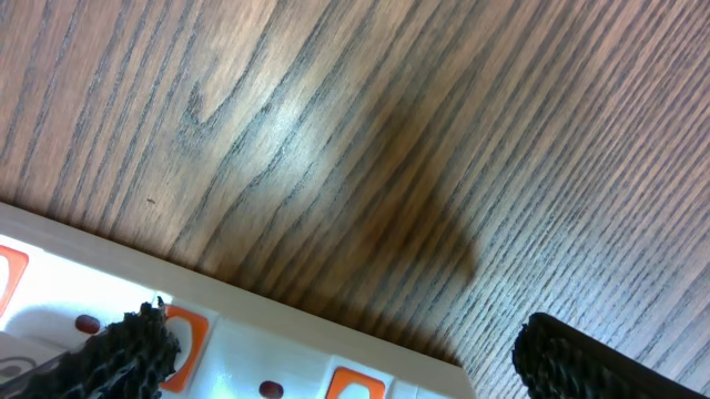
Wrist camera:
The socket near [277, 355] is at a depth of 10.1 centimetres.
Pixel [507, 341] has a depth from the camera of 12.0 centimetres.
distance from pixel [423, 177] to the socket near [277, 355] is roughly 6.7 centimetres
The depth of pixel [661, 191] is 10.8 centimetres.
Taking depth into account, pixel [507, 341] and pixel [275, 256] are 8.3 centimetres apart.
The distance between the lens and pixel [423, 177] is 11.1 centimetres.
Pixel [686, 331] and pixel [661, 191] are 4.9 centimetres apart.
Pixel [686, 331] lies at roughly 11.7 centimetres from the camera.
